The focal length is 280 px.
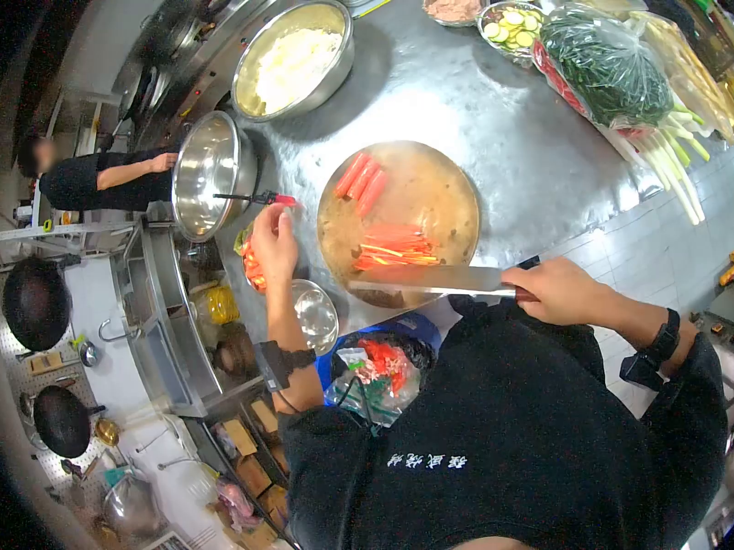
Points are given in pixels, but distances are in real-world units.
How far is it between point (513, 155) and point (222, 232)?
81.1 centimetres

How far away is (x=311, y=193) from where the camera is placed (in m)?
0.657

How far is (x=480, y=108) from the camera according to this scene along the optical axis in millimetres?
467

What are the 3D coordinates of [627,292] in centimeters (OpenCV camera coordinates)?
(116.3, 9.2, 85.6)

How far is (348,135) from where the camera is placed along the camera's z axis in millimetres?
599

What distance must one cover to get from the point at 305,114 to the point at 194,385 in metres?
1.306

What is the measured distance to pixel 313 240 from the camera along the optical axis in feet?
2.212

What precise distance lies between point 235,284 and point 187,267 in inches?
41.25

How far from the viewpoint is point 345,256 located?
0.599m

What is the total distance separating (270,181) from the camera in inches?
27.66

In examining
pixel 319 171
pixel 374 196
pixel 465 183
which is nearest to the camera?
pixel 465 183

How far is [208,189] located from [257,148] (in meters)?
0.230

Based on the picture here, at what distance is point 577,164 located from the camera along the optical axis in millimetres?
405

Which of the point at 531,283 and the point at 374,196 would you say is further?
the point at 374,196

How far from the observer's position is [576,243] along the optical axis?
3.233 ft

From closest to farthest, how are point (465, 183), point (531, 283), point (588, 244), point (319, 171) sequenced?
1. point (531, 283)
2. point (465, 183)
3. point (319, 171)
4. point (588, 244)

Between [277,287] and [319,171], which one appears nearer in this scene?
[277,287]

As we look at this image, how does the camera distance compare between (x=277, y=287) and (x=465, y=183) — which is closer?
(x=277, y=287)

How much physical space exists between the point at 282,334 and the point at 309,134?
50.1cm

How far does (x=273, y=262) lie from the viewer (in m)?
0.391

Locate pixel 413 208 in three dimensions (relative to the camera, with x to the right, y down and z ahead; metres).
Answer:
(0.088, -0.126, 0.521)

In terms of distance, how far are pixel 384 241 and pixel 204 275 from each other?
1.496 m

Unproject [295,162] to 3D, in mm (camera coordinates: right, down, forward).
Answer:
(-188, -287, 668)
